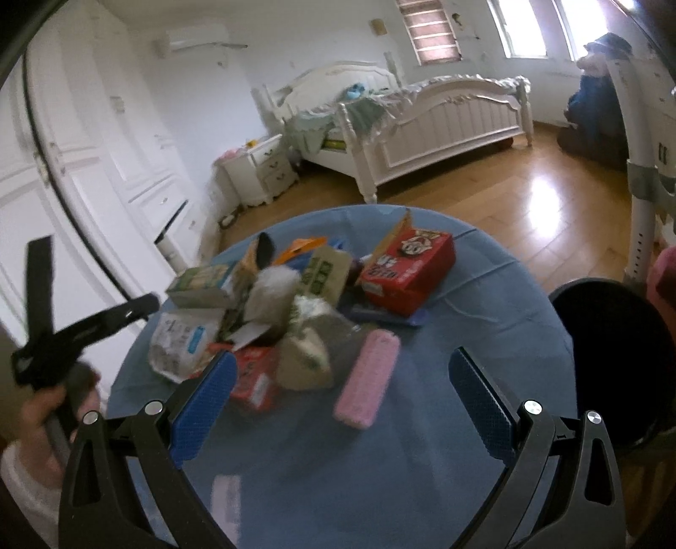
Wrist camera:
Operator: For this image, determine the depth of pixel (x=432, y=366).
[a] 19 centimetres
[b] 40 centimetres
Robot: a
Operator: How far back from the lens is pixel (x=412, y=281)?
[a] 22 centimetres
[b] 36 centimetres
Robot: a
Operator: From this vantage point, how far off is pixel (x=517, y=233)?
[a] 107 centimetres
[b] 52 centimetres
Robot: a
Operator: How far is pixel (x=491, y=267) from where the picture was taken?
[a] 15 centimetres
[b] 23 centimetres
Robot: b
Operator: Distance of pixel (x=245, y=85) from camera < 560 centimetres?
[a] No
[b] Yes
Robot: b
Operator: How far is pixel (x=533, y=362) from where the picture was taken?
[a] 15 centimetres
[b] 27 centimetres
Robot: a
